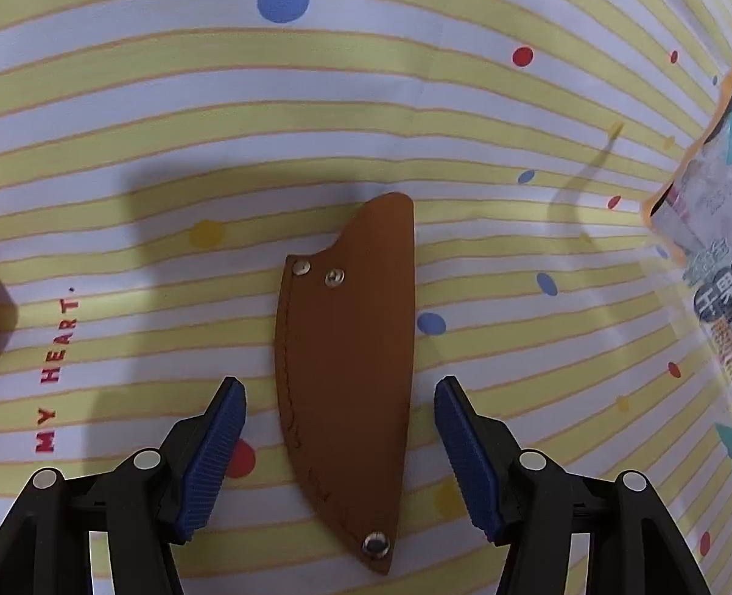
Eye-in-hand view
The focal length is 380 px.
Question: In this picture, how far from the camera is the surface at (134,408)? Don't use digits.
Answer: eleven centimetres

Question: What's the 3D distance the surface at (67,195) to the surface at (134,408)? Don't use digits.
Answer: eight centimetres

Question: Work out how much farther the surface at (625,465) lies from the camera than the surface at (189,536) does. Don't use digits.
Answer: seven centimetres

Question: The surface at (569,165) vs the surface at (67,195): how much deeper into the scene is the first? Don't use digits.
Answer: nine centimetres

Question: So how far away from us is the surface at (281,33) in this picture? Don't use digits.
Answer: nine centimetres

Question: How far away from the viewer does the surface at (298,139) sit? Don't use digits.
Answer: twelve centimetres

